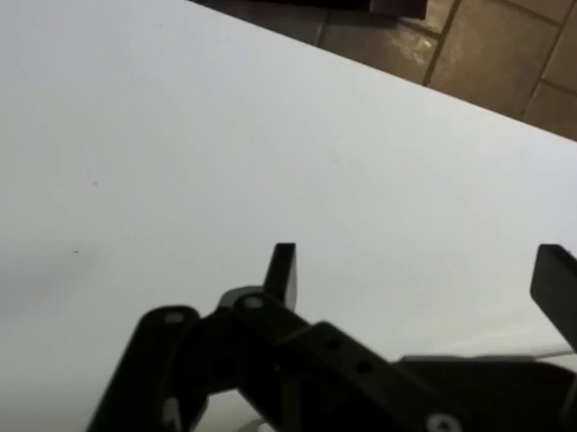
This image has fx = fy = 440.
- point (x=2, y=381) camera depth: 0.554 metres
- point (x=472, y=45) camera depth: 1.118 metres
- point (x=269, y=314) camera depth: 0.113 metres
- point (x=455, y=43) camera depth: 1.116 metres
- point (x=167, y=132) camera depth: 0.471 metres
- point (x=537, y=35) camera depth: 1.115 metres
